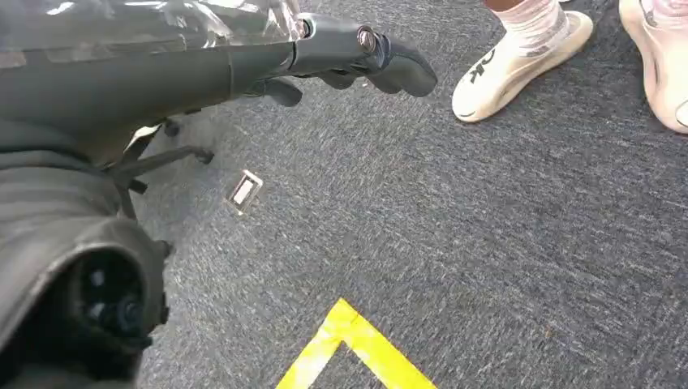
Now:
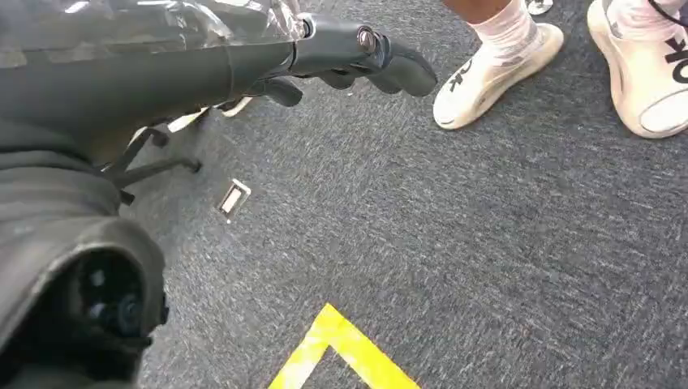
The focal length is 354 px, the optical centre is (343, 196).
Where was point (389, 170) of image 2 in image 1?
[405, 163]
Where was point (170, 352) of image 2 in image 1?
[182, 342]
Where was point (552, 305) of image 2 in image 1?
[577, 307]
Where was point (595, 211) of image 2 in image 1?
[623, 209]
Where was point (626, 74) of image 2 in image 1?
[662, 65]
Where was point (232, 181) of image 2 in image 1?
[244, 173]
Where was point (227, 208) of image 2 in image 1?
[239, 200]
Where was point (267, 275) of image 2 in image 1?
[279, 269]
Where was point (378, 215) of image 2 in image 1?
[393, 209]
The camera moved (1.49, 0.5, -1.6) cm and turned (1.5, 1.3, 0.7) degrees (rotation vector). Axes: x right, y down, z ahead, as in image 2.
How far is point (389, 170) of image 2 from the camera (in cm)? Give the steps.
Same point in image 1: (405, 163)
Lens distortion: small
Corrected for the turn = (405, 163) rotated by (-1.5, -1.3, -0.7) degrees = (396, 172)
Shift in x = 396 − 389 = 7 px, too small to triangulate
Estimated depth ≈ 79.8 cm
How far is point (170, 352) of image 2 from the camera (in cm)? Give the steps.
Same point in image 1: (182, 342)
Lens distortion: small
Corrected for the turn = (182, 342) rotated by (-1.5, -1.3, -0.7) degrees = (172, 357)
Shift in y = 357 − 352 = 5 px, too small to triangulate
Estimated depth ≈ 93.3 cm
